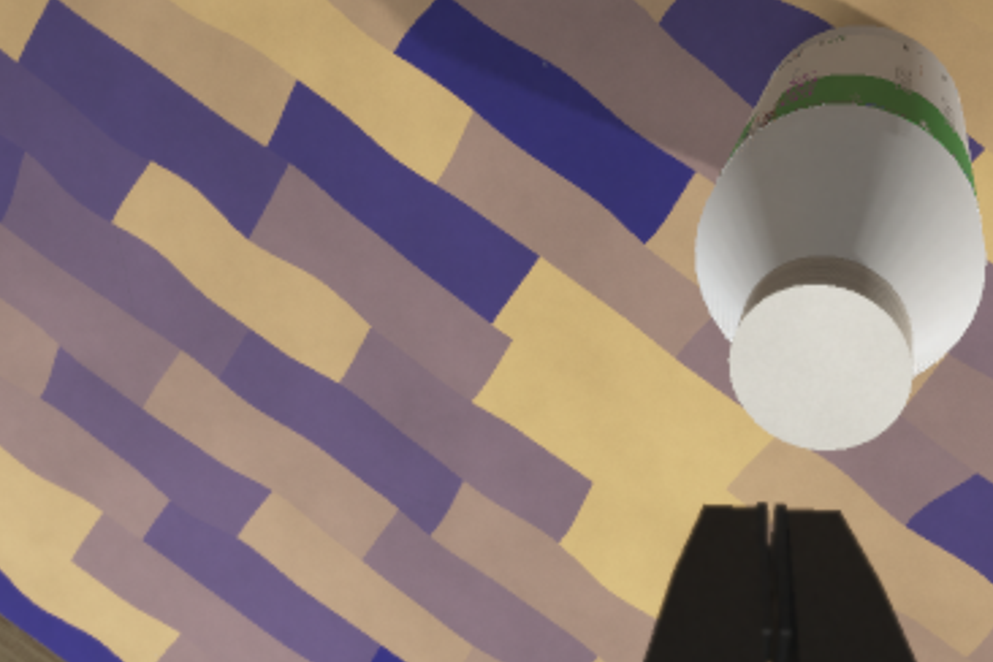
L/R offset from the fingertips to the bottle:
Right by 0.017 m.
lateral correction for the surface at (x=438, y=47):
Left by 0.091 m.
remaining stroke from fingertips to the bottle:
0.080 m.
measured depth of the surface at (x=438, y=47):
0.360 m.
